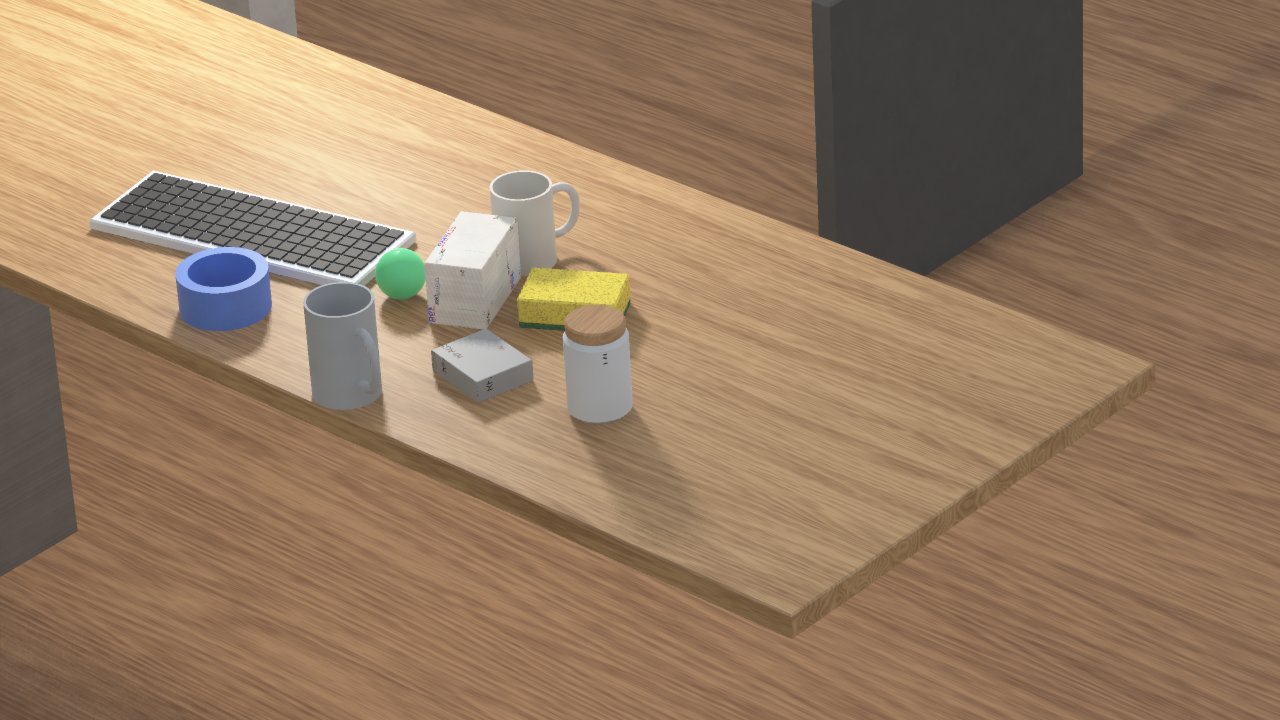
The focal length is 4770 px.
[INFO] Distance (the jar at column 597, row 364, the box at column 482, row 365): 0.16 m
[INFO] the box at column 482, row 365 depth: 5.10 m
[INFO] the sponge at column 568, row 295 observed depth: 5.19 m
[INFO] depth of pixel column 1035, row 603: 6.39 m
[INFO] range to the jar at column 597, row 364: 4.99 m
